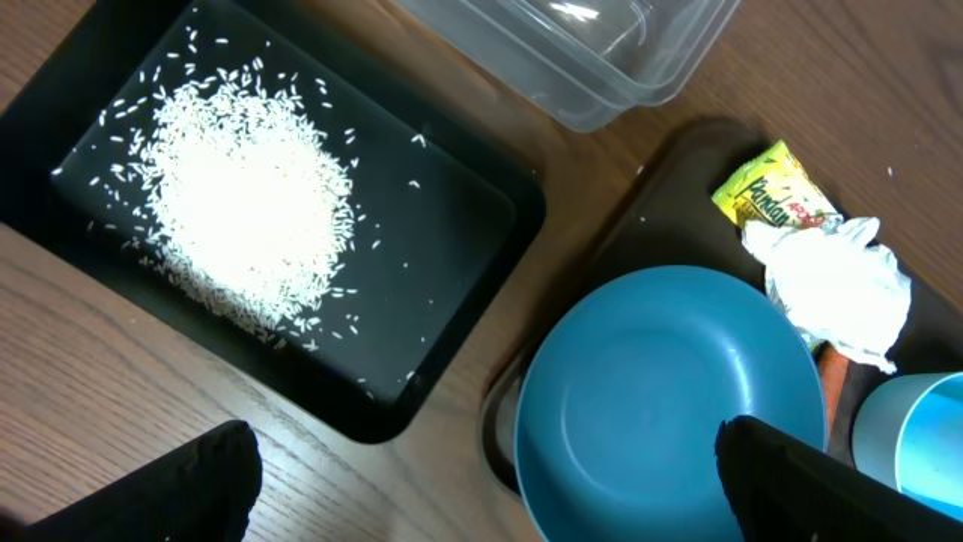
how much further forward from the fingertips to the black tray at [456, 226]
235 millimetres
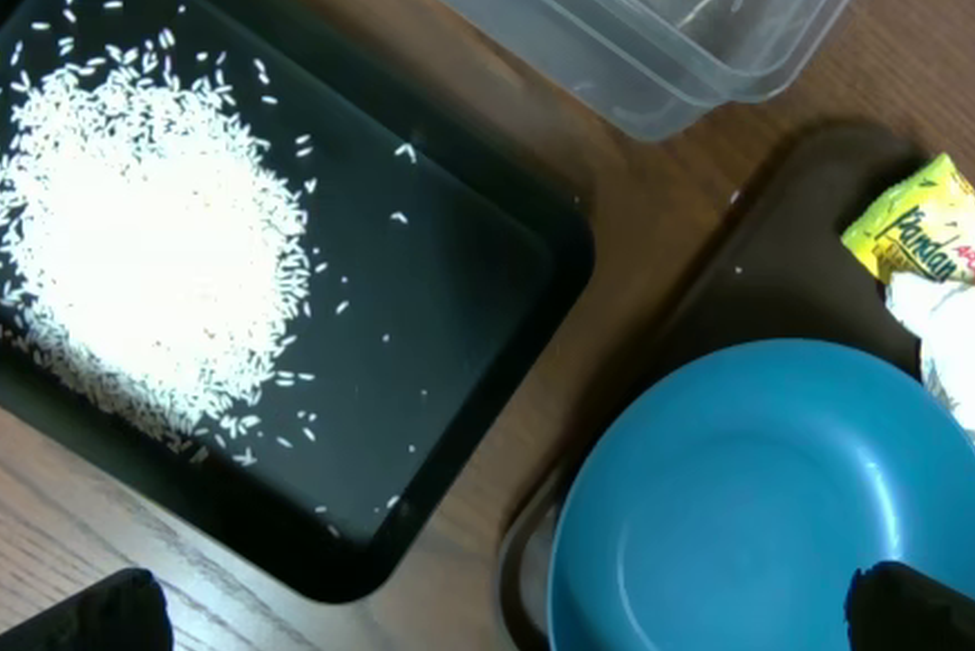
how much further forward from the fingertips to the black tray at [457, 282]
234 millimetres
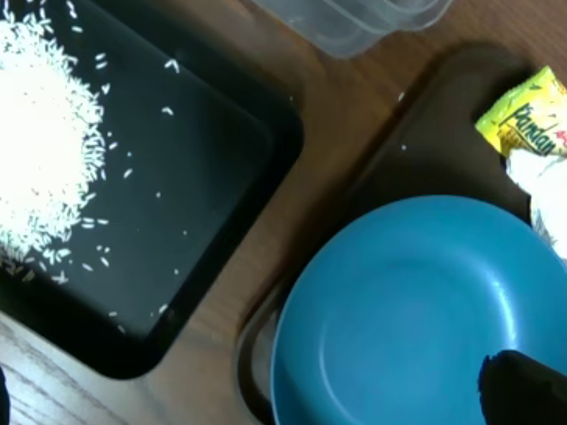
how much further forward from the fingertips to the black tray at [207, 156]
234 millimetres
